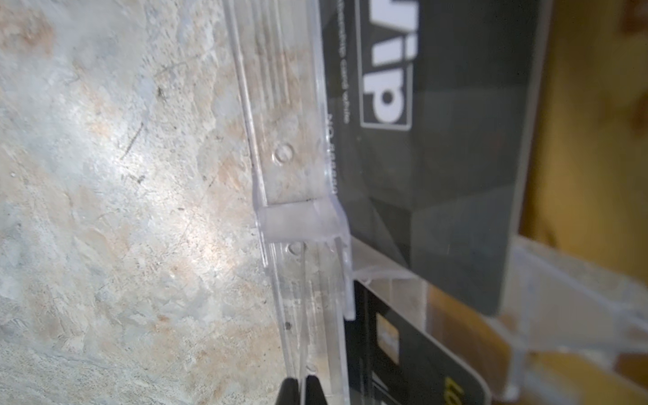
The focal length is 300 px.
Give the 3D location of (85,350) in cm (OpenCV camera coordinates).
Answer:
(-13.0, 7.5, 15.0)

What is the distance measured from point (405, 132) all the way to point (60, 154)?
138 millimetres

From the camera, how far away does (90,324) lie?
144 millimetres

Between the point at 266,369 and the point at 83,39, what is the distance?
15.6cm

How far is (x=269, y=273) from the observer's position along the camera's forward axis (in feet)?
0.440

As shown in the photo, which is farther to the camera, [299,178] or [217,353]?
[217,353]

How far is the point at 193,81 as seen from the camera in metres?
0.110

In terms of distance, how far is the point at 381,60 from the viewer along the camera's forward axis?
6.3 centimetres

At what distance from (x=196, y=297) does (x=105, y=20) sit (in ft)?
0.362

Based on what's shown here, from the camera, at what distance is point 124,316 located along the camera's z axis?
0.469 ft

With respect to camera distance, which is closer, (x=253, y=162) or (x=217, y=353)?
(x=253, y=162)

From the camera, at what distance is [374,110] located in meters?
0.067

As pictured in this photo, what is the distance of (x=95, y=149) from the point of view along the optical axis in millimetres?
117

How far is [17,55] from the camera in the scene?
0.106 metres

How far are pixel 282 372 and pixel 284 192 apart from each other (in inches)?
3.60

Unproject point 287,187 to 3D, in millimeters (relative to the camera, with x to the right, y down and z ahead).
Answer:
(-16, -5, 122)
